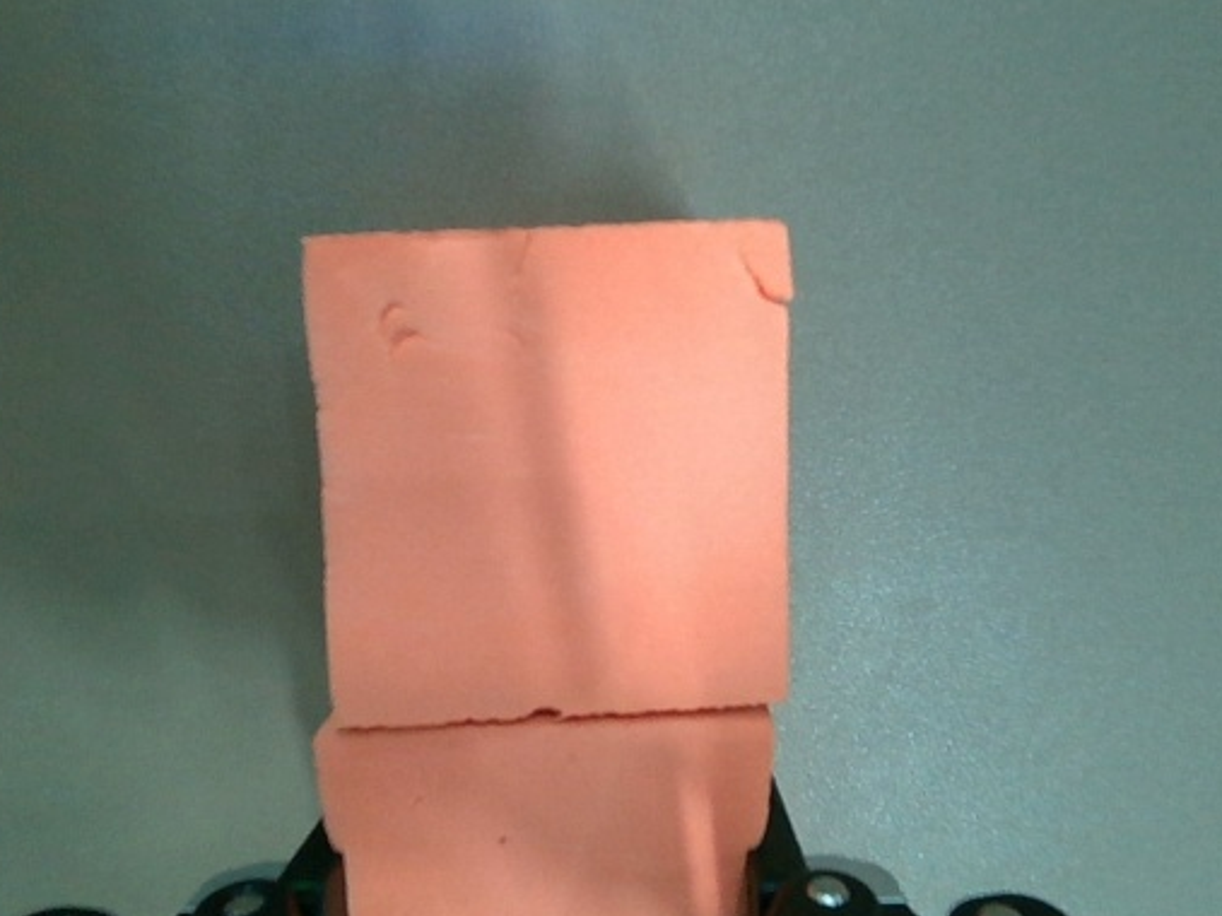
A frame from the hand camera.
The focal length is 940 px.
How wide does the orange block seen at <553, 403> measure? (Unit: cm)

About 5.7 cm, judging by the image.

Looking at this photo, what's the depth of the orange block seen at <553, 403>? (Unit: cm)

11.4 cm or so.

